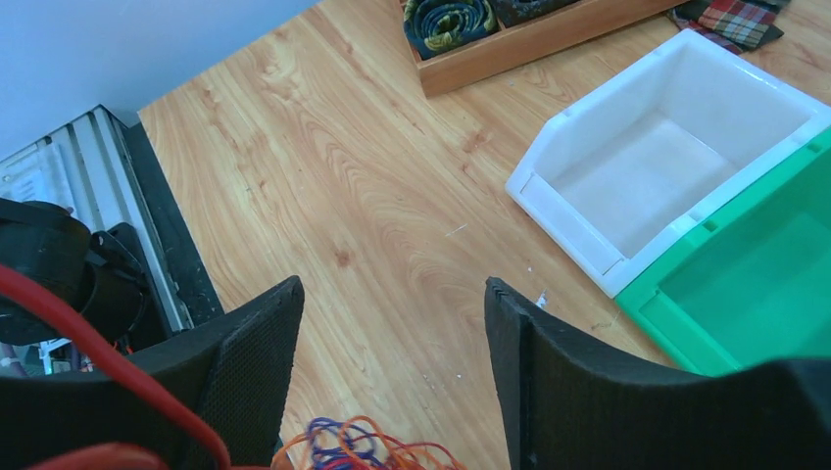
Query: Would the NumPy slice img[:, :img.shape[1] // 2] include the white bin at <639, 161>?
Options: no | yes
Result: no
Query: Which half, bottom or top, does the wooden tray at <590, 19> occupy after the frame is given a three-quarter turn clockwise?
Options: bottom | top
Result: top
